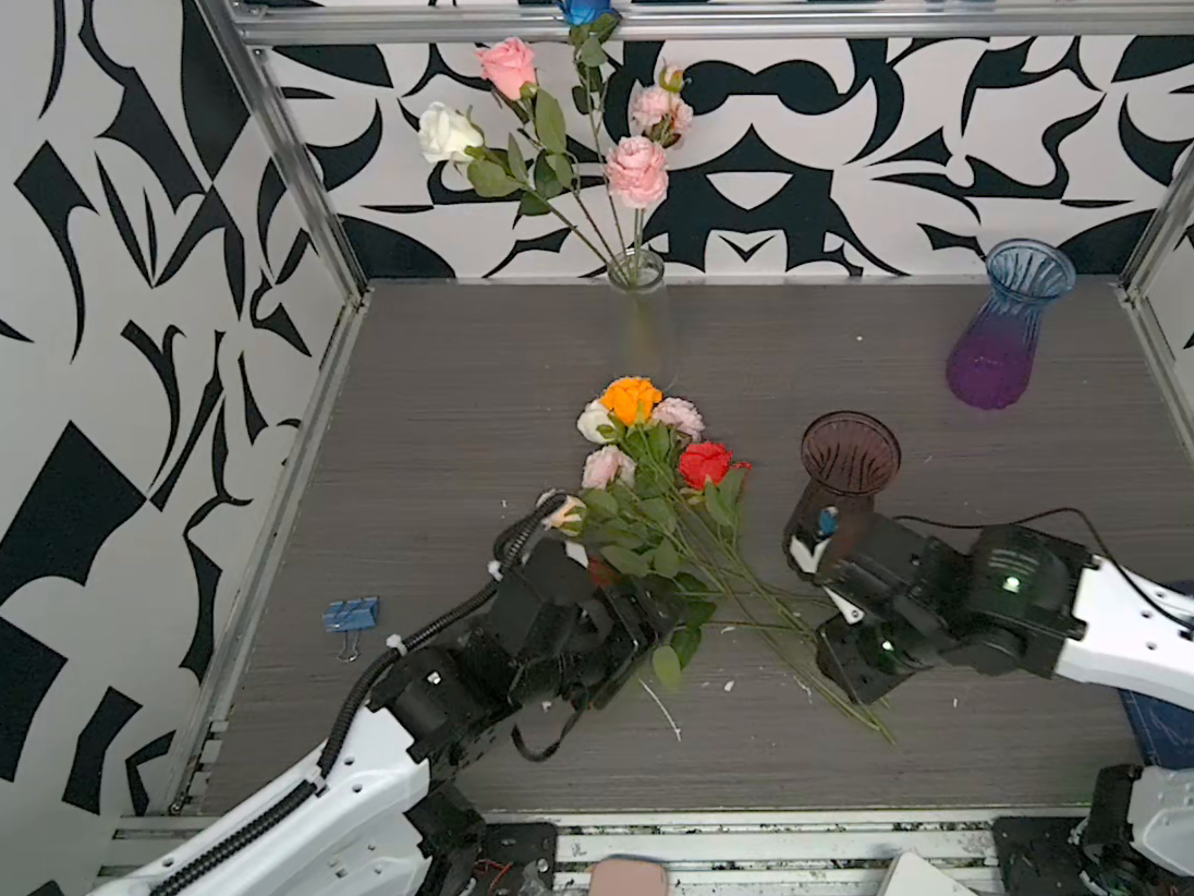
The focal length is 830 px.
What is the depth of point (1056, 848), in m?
0.754
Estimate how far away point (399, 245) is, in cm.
124.6
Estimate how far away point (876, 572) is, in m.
0.548
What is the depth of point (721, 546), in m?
0.947
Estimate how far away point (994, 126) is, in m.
1.098
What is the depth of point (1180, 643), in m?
0.460
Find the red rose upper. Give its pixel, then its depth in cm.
(704, 464), 97.8 cm
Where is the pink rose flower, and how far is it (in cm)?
(512, 64), 84.2 cm
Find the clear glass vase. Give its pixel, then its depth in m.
(634, 269), 0.999 m
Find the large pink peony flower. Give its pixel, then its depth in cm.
(636, 167), 88.1 cm
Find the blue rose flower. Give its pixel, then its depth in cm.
(588, 4), 88.4 cm
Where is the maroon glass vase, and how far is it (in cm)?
(848, 457), 83.8 cm
